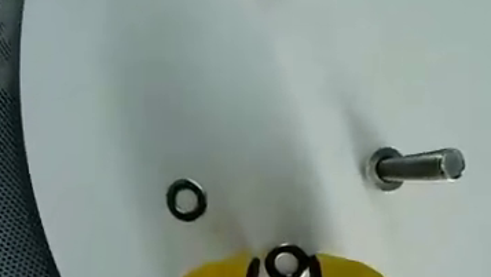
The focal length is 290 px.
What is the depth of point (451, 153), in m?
0.073
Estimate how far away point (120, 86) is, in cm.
13.9
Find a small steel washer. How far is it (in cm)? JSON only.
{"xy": [183, 185], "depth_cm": 13.2}
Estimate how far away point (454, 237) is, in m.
0.126
